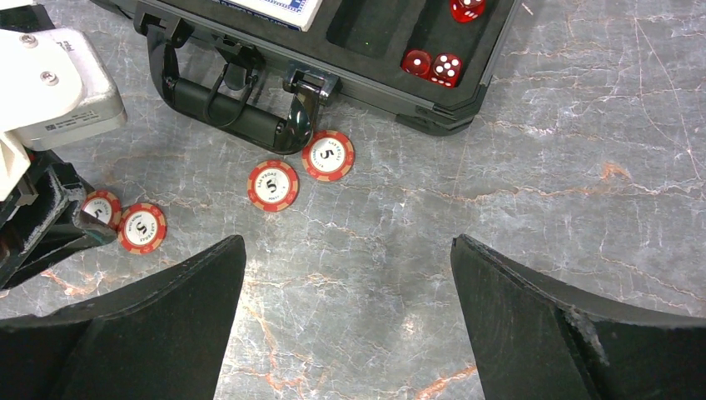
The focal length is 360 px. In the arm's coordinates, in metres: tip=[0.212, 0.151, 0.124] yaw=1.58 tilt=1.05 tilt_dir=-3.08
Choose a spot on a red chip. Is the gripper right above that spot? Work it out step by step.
Red chip: pixel (330, 152)
Going straight down, the gripper lands at: (364, 249)
Offset right in the image: about -0.024 m
Offset up in the image: about 0.074 m
Image right, in the arm's axes = (cos(yaw), sin(yaw)) = (cos(1.58), sin(1.58)) = (-0.009, 1.000)
Image up, in the arm's axes = (-sin(yaw), cos(yaw)) = (-1.000, -0.009)
Move = offset right * image right + offset up * image up = -0.024 * (-0.009, 1.000) + 0.074 * (-1.000, -0.009) = (-0.074, -0.025) m
Goal = tip + move = (0.212, 0.151) + (-0.074, -0.025) = (0.138, 0.126) m
Distance to move = sqrt((-0.074)^2 + (-0.025)^2) = 0.078 m
Lined up (within 0.02 m)? 0.078 >= 0.02, so no
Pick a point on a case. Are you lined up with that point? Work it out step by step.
Case: pixel (339, 58)
Going straight down, the gripper lands at: (364, 249)
Offset right in the image: about -0.011 m
Offset up in the image: about 0.119 m
Image right, in the arm's axes = (cos(yaw), sin(yaw)) = (cos(1.58), sin(1.58)) = (-0.009, 1.000)
Image up, in the arm's axes = (-sin(yaw), cos(yaw)) = (-1.000, -0.009)
Move = offset right * image right + offset up * image up = -0.011 * (-0.009, 1.000) + 0.119 * (-1.000, -0.009) = (-0.119, -0.012) m
Goal = tip + move = (0.212, 0.151) + (-0.119, -0.012) = (0.093, 0.139) m
Distance to move = sqrt((-0.119)^2 + (-0.012)^2) = 0.120 m
Lined up (within 0.02 m)? 0.120 >= 0.02, so no
